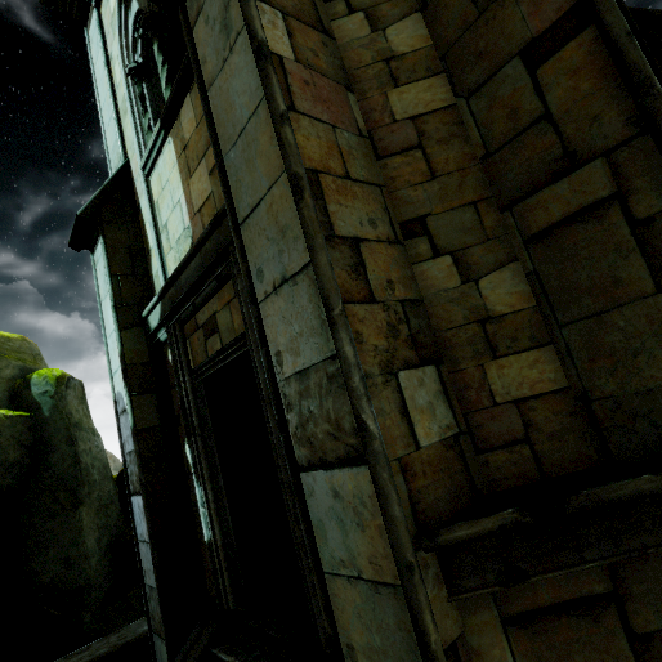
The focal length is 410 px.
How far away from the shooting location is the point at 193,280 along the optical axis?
14.1ft

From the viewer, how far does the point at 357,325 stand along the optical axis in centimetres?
220

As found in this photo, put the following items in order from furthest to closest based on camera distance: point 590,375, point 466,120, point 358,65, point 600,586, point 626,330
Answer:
point 358,65 → point 466,120 → point 590,375 → point 626,330 → point 600,586

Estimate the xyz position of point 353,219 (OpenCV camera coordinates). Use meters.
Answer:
(0.13, -0.67, 2.48)

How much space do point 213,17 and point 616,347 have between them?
133 inches

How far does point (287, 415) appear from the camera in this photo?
252cm

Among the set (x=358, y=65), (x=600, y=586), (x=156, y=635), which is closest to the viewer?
(x=600, y=586)

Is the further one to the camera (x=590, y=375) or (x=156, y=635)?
(x=156, y=635)

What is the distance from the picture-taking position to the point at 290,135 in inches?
91.6

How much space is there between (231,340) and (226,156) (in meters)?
1.74

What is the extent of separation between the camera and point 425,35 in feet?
9.86

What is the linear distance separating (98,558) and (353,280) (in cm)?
836

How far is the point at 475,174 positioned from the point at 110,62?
272 inches

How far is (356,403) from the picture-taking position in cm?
201

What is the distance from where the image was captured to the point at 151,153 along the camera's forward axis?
17.5 ft

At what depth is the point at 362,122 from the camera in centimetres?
292

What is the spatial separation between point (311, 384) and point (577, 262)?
168 cm

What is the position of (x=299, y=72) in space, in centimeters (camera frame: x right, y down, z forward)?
(-20, -167, 265)

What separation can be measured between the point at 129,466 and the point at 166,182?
12.3 feet

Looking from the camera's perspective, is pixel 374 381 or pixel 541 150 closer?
pixel 374 381

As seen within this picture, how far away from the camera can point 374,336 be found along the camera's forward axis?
2.25 meters

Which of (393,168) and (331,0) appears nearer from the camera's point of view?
(393,168)

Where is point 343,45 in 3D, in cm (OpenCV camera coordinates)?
(9, -213, 307)
